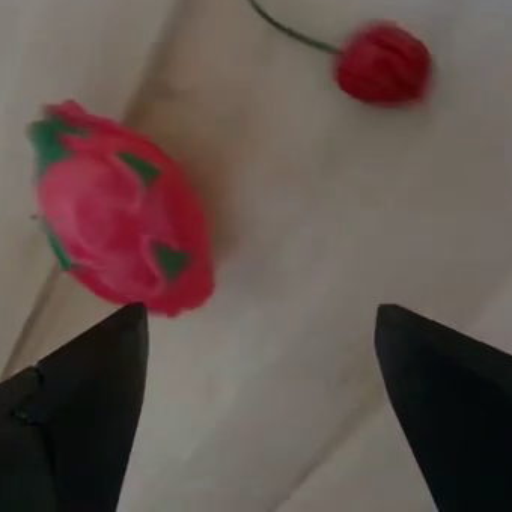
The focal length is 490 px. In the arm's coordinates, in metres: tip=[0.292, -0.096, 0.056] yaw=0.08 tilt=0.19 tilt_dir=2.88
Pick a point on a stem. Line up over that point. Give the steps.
Stem: at (300, 36)
Spot straight below the gripper: (281, 248)
Offset right in the picture: about 0.003 m
Offset up in the picture: about 0.068 m
Picture right, in the arm's axes = (cos(yaw), sin(yaw)) = (cos(0.08), sin(0.08)) = (0.997, 0.080)
Picture up, in the arm's axes = (-sin(yaw), cos(yaw)) = (-0.080, 0.997)
Move = offset right * picture right + offset up * picture up = 0.003 * (0.997, 0.080) + 0.068 * (-0.080, 0.997) = (-0.002, 0.068) m
Target = tip + move = (0.292, -0.096) + (-0.002, 0.068) = (0.290, -0.028) m
Distance to move = sqrt((-0.002)^2 + 0.068^2) = 0.068 m
Lined up before the move (within 0.02 m)? 0.068 >= 0.02, so no
